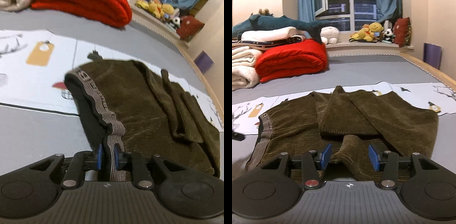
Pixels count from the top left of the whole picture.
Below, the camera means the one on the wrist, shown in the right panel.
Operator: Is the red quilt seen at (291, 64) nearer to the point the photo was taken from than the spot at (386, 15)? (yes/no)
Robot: Yes
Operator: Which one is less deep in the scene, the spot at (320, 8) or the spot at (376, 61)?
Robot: The spot at (376, 61)
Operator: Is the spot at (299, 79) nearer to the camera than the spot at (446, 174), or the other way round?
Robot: The spot at (446, 174)
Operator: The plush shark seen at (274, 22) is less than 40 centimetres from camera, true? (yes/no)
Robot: No
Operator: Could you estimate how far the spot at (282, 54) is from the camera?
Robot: ~77.8 centimetres
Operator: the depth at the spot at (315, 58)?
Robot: ~84.4 centimetres
